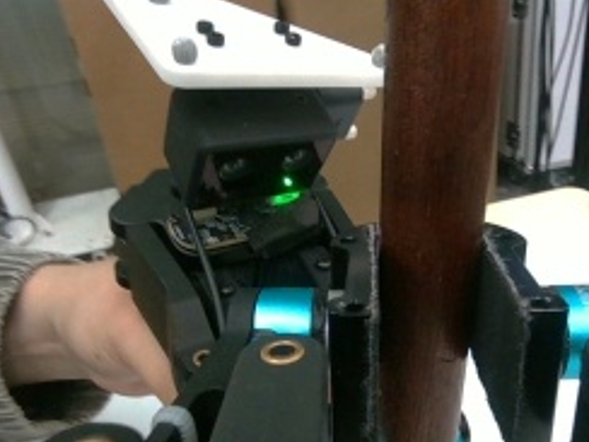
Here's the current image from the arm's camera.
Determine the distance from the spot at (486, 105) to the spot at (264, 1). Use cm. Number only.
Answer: 184.3
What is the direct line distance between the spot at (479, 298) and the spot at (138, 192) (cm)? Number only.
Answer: 11.4
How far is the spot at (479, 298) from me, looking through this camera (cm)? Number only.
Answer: 9.0
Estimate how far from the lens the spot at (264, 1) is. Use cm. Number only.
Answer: 177.8
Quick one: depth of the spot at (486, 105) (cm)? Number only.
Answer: 7.7
